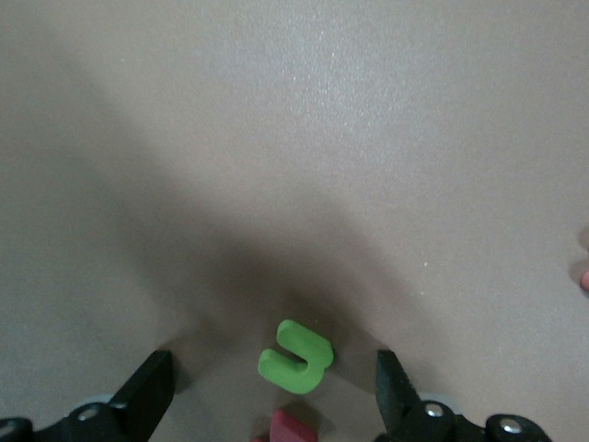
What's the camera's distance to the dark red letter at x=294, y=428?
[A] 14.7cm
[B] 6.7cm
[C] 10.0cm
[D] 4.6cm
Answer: [A]
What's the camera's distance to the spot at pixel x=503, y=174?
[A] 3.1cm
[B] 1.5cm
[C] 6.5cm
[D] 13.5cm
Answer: [D]
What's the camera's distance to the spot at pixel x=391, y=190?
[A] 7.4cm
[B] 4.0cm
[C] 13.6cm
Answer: [C]
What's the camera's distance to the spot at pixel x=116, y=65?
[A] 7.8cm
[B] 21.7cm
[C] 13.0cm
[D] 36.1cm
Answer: [C]
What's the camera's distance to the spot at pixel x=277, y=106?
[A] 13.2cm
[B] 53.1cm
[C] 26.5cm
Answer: [A]
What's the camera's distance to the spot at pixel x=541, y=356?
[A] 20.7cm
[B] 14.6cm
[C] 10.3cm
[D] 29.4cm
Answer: [B]
